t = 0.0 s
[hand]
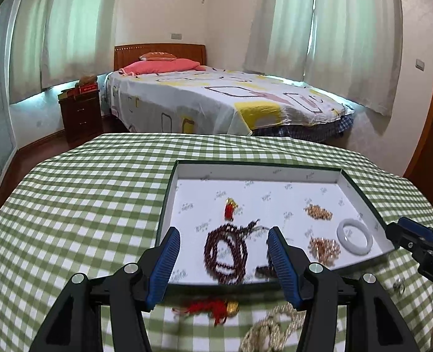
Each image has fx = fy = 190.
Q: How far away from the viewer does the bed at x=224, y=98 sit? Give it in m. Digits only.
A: 0.6
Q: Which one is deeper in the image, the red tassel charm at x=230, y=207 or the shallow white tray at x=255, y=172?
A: shallow white tray
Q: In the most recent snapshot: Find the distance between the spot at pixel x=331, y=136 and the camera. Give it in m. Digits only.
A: 1.2
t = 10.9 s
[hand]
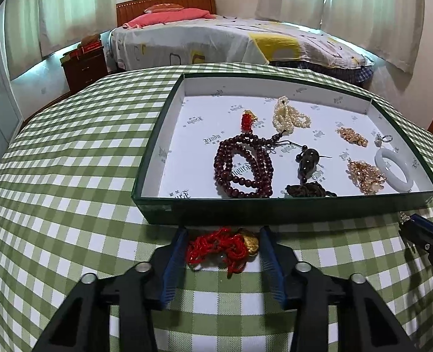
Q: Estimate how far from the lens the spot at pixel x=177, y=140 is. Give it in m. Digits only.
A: 0.2
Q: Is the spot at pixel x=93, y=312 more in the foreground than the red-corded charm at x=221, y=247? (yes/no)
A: yes
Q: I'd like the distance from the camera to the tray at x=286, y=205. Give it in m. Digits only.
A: 0.1
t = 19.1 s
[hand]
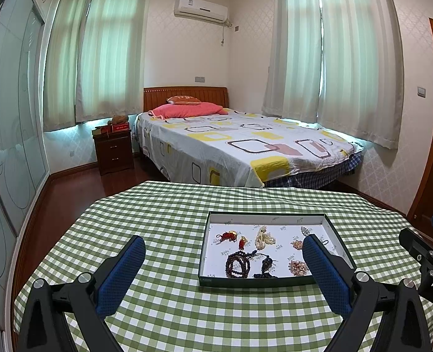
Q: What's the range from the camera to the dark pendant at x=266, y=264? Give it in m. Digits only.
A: 0.4
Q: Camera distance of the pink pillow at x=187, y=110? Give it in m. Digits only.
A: 2.2
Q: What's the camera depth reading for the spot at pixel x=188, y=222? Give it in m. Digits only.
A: 0.5
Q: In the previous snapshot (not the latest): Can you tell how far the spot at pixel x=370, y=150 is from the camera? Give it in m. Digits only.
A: 0.2
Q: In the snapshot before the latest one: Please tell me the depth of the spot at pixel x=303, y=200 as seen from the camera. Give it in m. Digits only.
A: 0.1
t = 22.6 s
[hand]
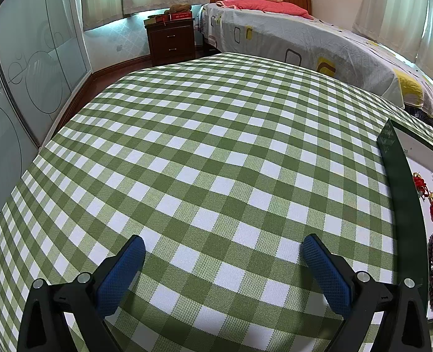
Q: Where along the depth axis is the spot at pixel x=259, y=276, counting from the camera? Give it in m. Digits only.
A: 0.1
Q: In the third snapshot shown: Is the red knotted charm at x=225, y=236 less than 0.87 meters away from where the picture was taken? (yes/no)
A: yes
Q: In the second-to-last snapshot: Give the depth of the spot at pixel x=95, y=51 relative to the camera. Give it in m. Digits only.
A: 1.6
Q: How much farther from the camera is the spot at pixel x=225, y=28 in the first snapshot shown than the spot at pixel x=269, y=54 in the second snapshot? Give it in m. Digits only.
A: 1.6
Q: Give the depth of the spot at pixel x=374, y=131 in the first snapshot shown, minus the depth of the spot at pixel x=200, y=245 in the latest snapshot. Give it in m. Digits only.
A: 1.1
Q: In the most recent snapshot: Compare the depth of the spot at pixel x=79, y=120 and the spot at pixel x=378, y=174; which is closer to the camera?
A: spot at pixel x=378, y=174
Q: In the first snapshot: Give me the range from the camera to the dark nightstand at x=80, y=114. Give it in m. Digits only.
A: 1.5
